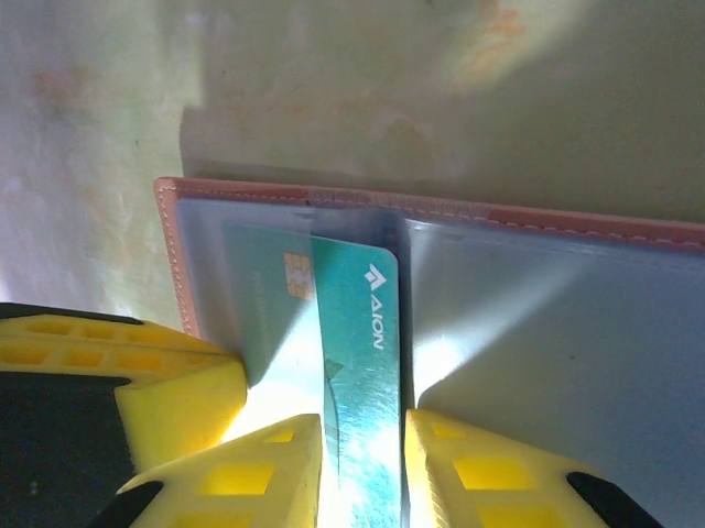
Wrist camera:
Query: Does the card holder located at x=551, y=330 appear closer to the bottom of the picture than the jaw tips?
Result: No.
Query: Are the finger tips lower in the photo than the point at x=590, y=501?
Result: No.
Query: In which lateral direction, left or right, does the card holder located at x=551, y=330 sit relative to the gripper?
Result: Right, I think.
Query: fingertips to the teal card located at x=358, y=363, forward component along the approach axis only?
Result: About 0.010 m, forward only.
